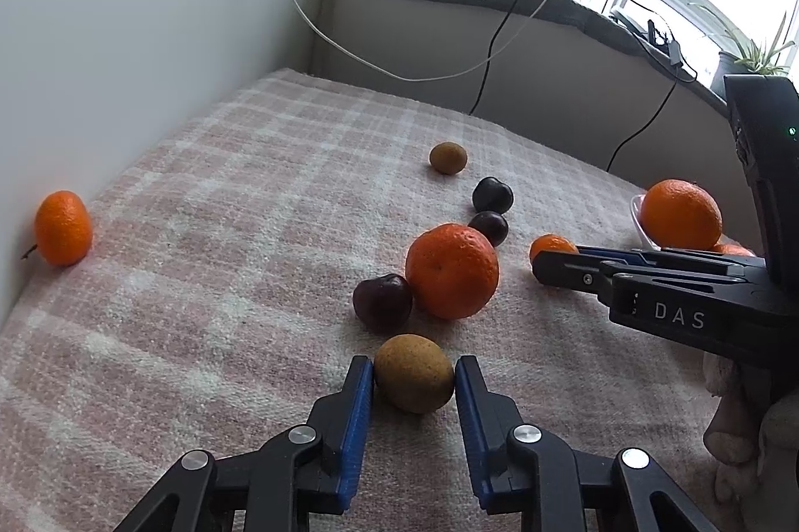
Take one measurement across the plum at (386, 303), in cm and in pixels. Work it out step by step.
Real size ≈ 2.4 cm
Edges: (355, 312), (413, 297)
Apparent size = sqrt((413 - 355)^2 + (312 - 297)^2) = 60 px
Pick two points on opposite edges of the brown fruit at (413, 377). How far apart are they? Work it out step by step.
Real size ≈ 2.7 cm
Edges: (413, 334), (413, 414)
Apparent size = 414 - 334 = 80 px
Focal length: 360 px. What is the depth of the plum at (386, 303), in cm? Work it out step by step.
Depth = focal length * real size / apparent size = 360 * 2.4 / 60 = 14.4 cm
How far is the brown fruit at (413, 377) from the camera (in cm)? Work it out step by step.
Depth = focal length * real size / apparent size = 360 * 2.7 / 80 = 12.2 cm
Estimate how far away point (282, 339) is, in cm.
13.0
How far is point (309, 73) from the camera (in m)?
0.479
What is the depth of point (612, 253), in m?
0.177
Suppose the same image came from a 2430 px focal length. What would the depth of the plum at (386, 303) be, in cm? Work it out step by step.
Depth = focal length * real size / apparent size = 2430 * 2.4 / 60 = 97.2 cm
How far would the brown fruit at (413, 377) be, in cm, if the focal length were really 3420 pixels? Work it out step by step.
Depth = focal length * real size / apparent size = 3420 * 2.7 / 80 = 115.4 cm
